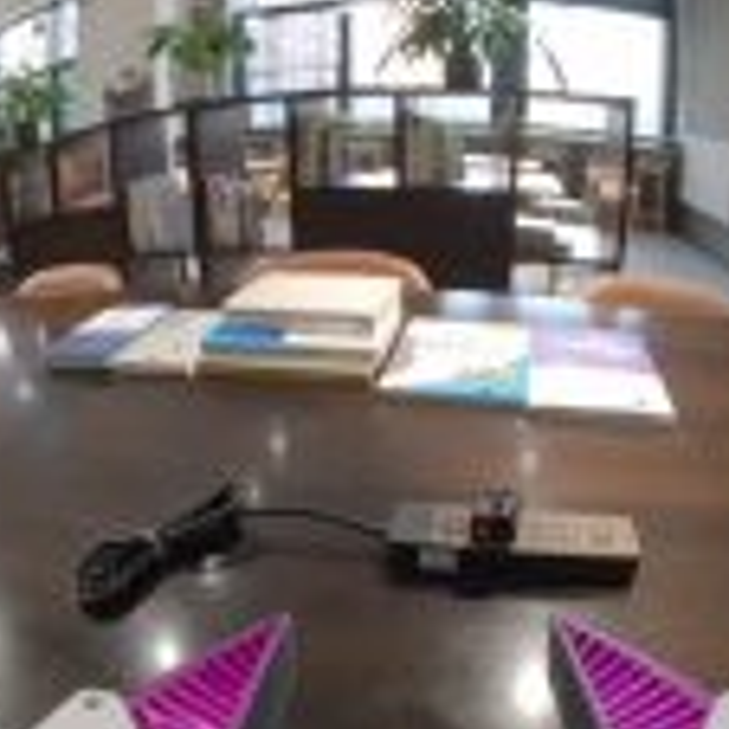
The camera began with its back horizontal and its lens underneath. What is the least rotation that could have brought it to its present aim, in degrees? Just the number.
65
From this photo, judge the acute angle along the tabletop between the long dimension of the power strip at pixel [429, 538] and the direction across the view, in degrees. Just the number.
11
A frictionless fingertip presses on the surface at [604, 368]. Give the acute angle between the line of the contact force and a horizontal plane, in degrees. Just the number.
89
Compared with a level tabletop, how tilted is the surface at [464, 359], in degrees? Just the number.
1
